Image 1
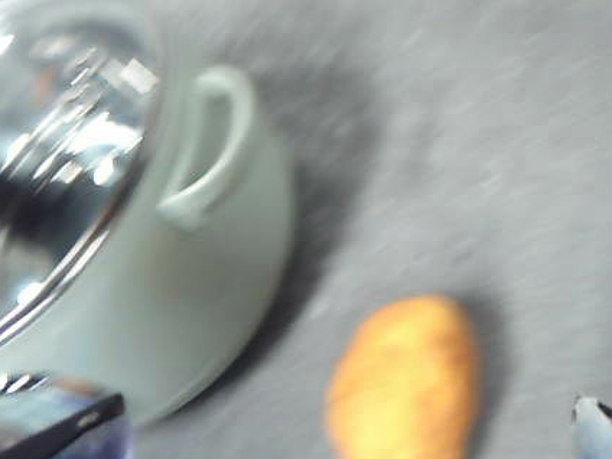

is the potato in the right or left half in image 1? right
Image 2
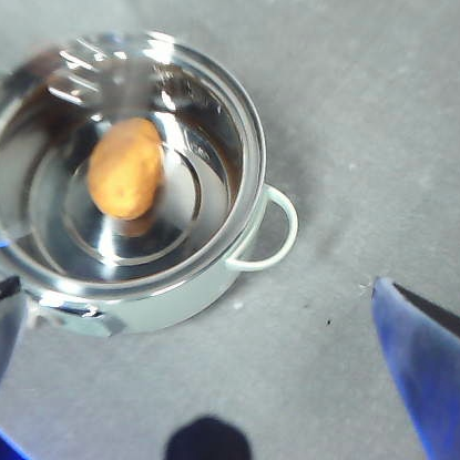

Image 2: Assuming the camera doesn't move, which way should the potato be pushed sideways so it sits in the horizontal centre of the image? right
